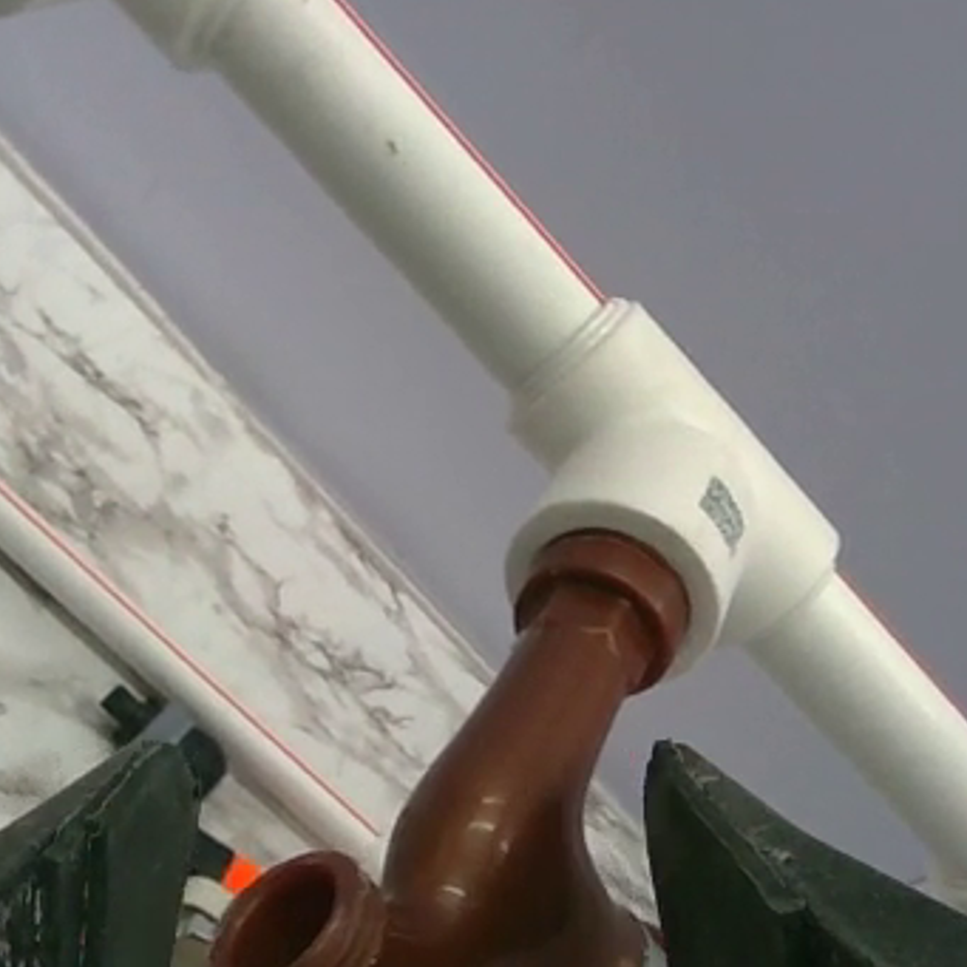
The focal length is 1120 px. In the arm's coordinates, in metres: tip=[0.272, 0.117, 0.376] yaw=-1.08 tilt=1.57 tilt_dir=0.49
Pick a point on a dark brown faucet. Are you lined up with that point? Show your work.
Dark brown faucet: at (489, 954)
Spot straight below the gripper: (413, 769)
Error right in the image ≈ 0.008 m
Error up in the image ≈ -0.026 m
Image right, in the arm's axes = (cos(yaw), sin(yaw)) = (cos(-1.08), sin(-1.08)) = (0.471, -0.882)
Image up, in the arm's axes = (-sin(yaw), cos(yaw)) = (0.882, 0.471)
Move = error right * image right + error up * image up = 0.008 * (0.471, -0.882) + (-0.026) * (0.882, 0.471) = (-0.019, -0.019) m
New position = tip + move = (0.272, 0.117) + (-0.019, -0.019) = (0.253, 0.098) m
Length of the move = sqrt((-0.019)^2 + (-0.019)^2) = 0.027 m
Lined up (within 0.02 m)? 0.027 >= 0.02, so no
